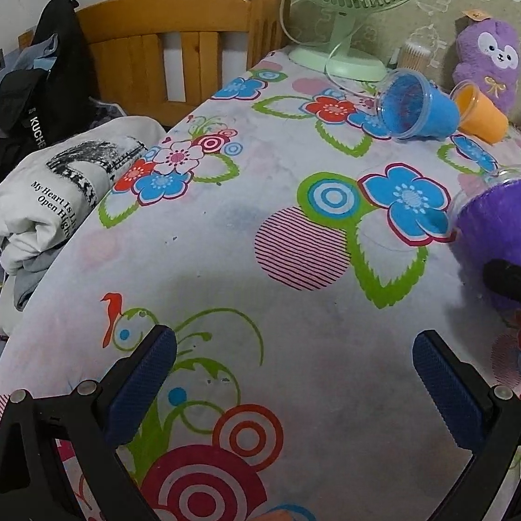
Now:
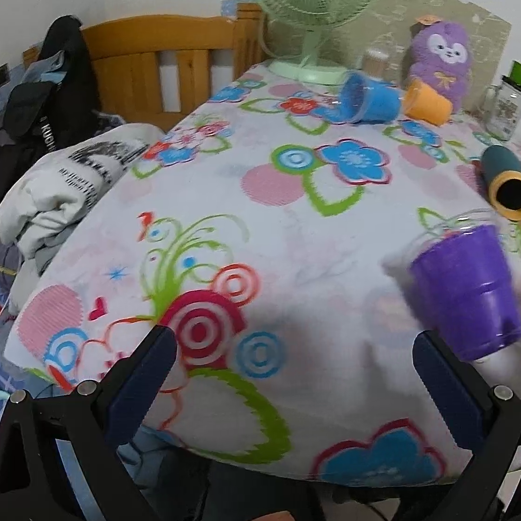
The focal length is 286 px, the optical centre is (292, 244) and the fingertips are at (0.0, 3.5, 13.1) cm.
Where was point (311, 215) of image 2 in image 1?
[360, 306]
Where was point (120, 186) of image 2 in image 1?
[81, 237]
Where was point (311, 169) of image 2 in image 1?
[357, 217]
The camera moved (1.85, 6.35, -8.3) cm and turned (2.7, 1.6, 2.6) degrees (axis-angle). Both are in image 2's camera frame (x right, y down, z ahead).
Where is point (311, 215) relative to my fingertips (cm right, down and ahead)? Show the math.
In image 1: (360, 306)
Lens distortion: small
Corrected for the turn = (360, 306) rotated by (-2.7, -1.6, -2.6) degrees = (355, 317)
Shift in y = 317 - 215 = 102 px
Pixels from centre = 317 - 244 = 73 px
Depth = (focal length * move down - pixels from centre * move ahead) / shift = (286 * 6.35 - 73 * (-8.3)) / 102 = (1816.1 - (-605.9)) / 102 = 2422 / 102 = 23.7 cm
Right of the camera = (x - centre x) * depth / focal length = (311 - 292) * 23.7 / 286 = 1.6 cm
Down from the camera = (y - centre y) * depth / focal length = (215 - 244) * 23.7 / 286 = -2.4 cm
Offset = (right, down, depth) - fingertips = (1.6, -2.4, 23.7) - (0.0, 3.5, 13.1) = (1.6, -5.9, 10.6) cm
Between the fingers? no
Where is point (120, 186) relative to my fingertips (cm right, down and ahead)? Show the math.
In image 1: (81, 237)
Lens distortion: too large to triangulate
Estimated depth ≈ 22.9 cm
Right of the camera ≈ -16.1 cm
Down from the camera ≈ -5.5 cm
Offset = (right, down, depth) - fingertips = (-16.1, -5.5, 22.9) - (0.0, 3.5, 13.1) = (-16.1, -9.0, 9.8) cm
Between the fingers? no
